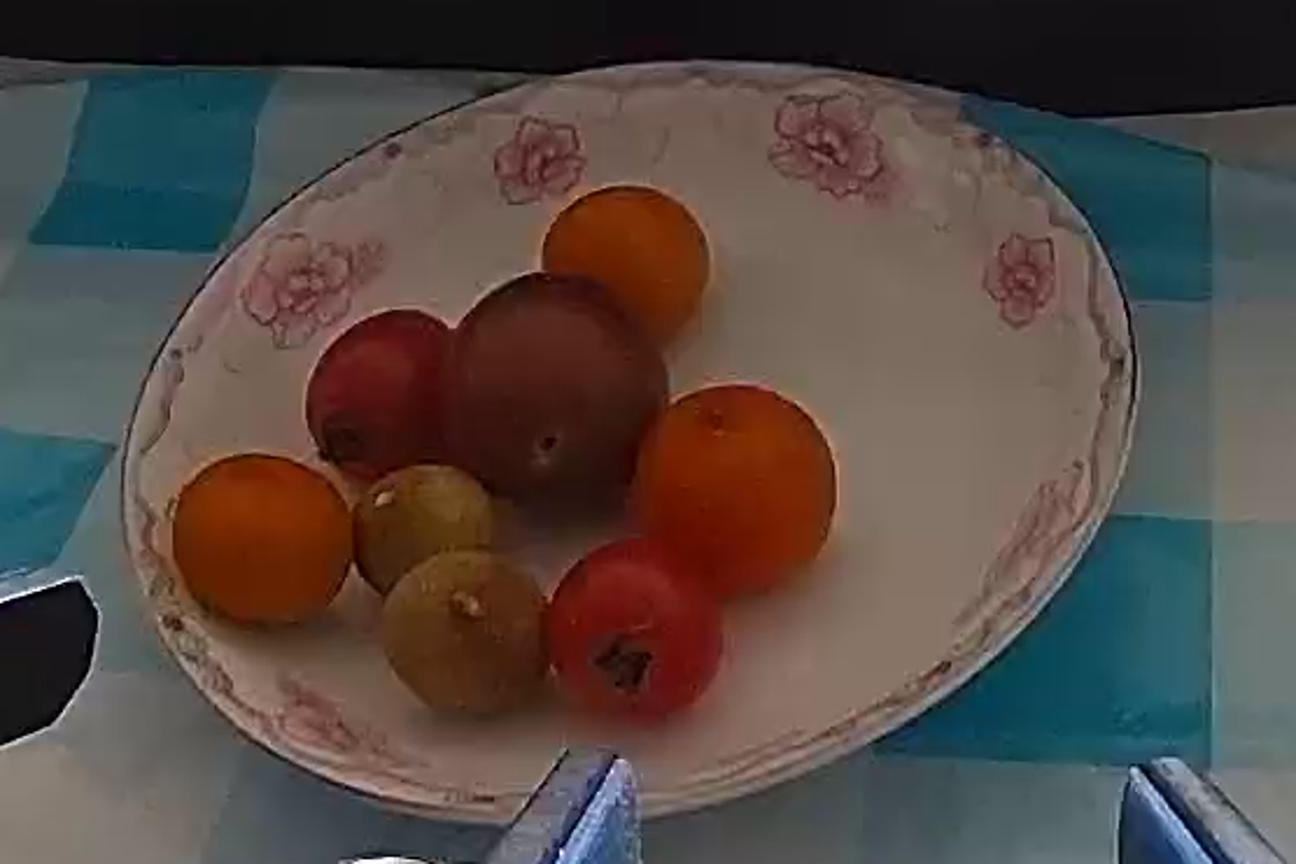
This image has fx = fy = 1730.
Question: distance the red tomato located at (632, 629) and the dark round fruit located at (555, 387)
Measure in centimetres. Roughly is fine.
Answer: 5 cm.

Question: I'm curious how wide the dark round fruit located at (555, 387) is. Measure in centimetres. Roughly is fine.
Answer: 4 cm.

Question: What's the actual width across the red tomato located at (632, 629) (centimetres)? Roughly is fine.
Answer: 3 cm.

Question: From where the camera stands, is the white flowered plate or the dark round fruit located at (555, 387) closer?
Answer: The dark round fruit.

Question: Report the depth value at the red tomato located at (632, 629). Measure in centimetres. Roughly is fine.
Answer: 25 cm.

